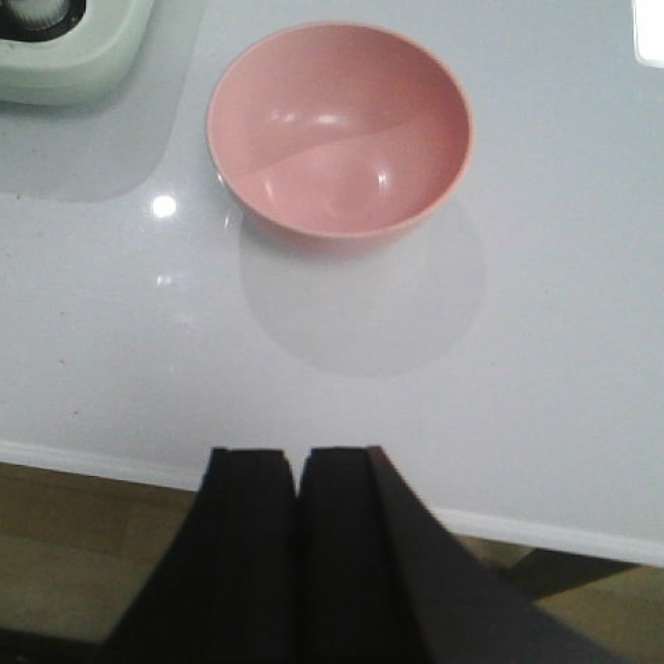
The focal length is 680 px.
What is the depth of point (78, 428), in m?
0.338
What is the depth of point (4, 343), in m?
0.356
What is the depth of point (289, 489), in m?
0.100
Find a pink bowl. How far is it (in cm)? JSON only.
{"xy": [339, 123], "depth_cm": 40.2}
